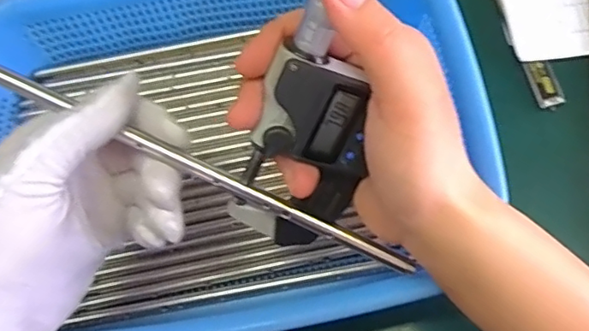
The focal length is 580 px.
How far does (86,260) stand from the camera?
26.3cm

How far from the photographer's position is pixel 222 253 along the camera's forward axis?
1.148ft

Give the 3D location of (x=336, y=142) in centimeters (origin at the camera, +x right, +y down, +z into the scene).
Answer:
(1.8, -1.0, 24.3)

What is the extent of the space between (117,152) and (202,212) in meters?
0.09

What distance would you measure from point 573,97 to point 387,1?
0.14 meters

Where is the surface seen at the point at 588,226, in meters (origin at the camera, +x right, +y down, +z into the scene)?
(0.178, 0.037, 0.341)

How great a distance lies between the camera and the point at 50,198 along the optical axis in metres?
0.23

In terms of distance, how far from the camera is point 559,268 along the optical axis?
23.1 cm

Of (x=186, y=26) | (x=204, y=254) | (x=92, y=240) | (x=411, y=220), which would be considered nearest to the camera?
(x=411, y=220)

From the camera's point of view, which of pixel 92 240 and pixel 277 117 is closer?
pixel 277 117

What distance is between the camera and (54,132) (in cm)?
23.0

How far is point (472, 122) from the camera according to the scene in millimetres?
300

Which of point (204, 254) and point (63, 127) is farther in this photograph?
point (204, 254)

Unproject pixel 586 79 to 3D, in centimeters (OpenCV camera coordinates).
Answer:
(19.4, -5.7, 37.2)

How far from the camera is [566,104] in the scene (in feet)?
1.21

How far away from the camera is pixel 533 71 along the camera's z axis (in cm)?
37.7

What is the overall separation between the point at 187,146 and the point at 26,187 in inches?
2.65

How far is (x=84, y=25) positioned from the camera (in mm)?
368

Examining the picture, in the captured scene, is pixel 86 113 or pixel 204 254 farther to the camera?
pixel 204 254

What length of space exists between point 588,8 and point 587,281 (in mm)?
235

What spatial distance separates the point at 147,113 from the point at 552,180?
246 mm

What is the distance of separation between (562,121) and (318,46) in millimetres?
217

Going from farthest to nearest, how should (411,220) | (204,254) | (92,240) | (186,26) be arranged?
(186,26) → (204,254) → (92,240) → (411,220)
